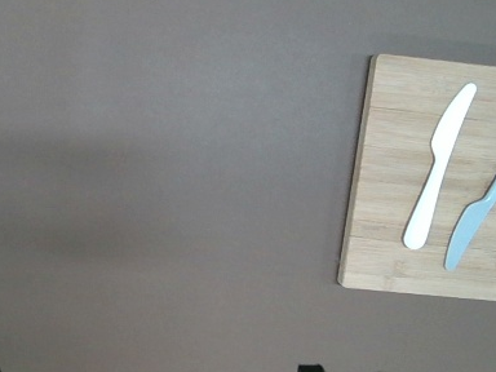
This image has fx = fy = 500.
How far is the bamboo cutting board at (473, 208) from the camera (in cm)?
51.3
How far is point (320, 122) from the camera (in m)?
0.503
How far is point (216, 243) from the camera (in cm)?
51.7
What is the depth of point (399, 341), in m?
0.541
